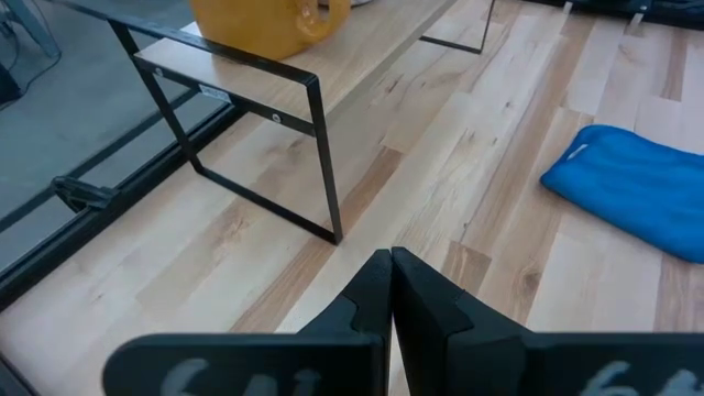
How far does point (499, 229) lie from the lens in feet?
1.16

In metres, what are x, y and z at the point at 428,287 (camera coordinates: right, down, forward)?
(0.016, 0.019, 0.077)

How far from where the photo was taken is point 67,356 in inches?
11.65

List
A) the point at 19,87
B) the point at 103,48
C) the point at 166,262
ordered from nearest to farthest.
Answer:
the point at 166,262
the point at 19,87
the point at 103,48

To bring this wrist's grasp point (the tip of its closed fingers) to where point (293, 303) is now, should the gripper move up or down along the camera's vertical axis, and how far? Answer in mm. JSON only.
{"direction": "down", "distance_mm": 71}

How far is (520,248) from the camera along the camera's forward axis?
0.34 m

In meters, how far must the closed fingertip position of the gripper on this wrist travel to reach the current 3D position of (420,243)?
0.24

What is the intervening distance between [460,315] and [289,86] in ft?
0.78

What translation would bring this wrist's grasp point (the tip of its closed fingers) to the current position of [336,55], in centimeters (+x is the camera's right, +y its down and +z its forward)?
(-2.6, -13.7, 17.8)

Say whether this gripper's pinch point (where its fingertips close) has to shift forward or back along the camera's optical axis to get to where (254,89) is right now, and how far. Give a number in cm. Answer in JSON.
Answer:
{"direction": "forward", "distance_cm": 15.3}

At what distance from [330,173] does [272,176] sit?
16.3 cm

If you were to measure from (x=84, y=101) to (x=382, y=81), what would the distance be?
221.2cm

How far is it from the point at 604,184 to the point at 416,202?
19.2 centimetres

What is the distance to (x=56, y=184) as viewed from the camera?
37.6 cm

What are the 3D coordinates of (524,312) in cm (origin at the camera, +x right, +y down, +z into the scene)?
(14.3, 9.4, 30.0)

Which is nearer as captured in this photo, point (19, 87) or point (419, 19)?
point (419, 19)

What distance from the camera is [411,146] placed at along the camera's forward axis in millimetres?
432

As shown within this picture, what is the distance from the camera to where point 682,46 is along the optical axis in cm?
53.9

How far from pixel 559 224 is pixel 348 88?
252 mm

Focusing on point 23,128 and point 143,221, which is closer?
point 143,221

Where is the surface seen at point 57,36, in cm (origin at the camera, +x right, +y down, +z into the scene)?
(-212.0, -117.2, 250.8)

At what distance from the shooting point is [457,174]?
1.316 ft

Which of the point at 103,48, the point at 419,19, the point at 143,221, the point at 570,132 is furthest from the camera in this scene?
the point at 103,48

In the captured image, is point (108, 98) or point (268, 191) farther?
point (108, 98)

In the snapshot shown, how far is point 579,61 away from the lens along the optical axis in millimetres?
530

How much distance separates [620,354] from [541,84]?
550 mm

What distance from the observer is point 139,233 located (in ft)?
1.22
